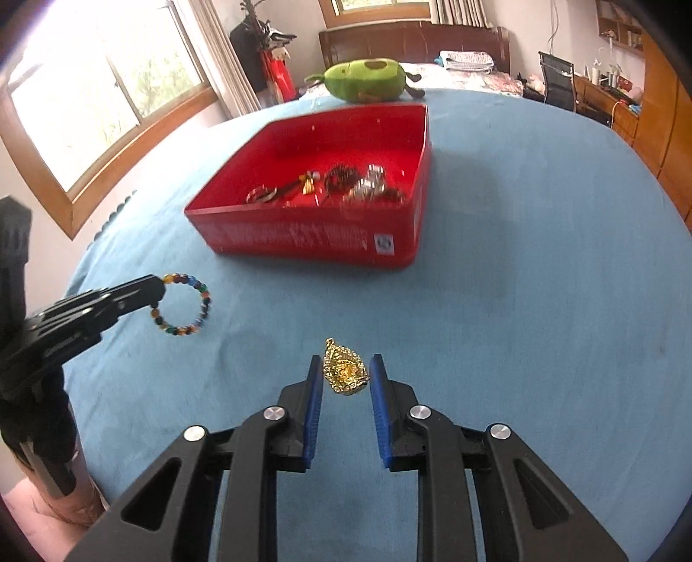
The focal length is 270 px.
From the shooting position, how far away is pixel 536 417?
0.138 m

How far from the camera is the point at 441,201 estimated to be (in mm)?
263

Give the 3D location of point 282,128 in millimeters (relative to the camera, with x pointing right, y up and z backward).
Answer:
(-102, 269, -360)

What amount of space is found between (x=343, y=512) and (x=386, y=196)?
292mm

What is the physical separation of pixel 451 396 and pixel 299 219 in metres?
0.179

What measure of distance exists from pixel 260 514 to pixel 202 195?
1.086 ft

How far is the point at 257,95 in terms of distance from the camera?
1.741 meters

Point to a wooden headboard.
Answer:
(411, 39)

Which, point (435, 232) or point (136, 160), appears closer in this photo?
point (435, 232)

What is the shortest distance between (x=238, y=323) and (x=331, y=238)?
0.117 m

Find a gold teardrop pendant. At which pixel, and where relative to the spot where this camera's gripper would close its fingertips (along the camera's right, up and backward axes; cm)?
(344,374), offset (-0.1, -0.2, 0.2)

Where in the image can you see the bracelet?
[184, 304]

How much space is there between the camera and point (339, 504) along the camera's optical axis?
141 mm

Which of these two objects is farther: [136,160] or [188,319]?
[136,160]

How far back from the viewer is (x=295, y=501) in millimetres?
146

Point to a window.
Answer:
[108, 100]

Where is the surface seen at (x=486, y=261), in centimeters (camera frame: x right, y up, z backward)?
(12.6, 3.0, -21.2)

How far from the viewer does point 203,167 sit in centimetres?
49.3

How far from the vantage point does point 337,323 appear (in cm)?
21.4

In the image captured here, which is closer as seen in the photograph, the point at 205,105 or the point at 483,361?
the point at 483,361

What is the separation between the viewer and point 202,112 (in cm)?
139.4
